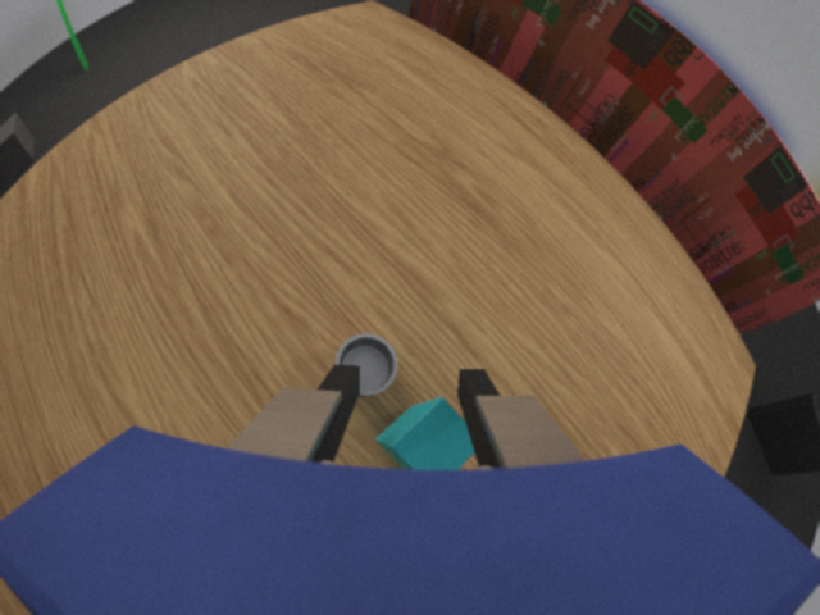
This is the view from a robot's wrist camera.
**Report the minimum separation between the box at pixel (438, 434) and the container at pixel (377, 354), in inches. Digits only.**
0.8

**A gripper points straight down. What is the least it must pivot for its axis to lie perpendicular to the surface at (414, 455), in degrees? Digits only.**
0

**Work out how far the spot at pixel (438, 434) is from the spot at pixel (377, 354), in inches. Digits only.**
3.7

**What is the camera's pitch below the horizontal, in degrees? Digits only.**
68

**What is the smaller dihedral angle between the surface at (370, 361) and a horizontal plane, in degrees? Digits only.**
0

